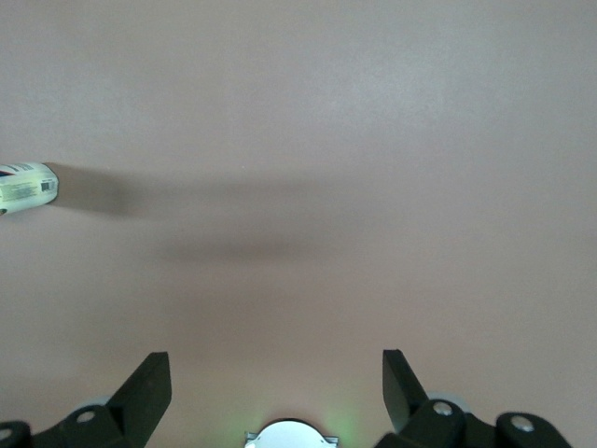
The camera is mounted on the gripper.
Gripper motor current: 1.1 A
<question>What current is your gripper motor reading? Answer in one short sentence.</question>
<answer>My gripper motor current reads 1.1 A.</answer>
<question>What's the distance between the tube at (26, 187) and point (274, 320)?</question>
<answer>44.5 centimeters</answer>
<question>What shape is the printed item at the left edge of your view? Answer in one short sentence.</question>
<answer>It looks roughly cylindrical.</answer>
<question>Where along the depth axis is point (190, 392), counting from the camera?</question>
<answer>70.5 centimeters</answer>
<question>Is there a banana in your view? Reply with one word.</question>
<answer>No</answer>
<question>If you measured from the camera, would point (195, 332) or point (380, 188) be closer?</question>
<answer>point (380, 188)</answer>
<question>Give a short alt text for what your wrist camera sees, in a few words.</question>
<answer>Gripper above a mostly bare surface</answer>
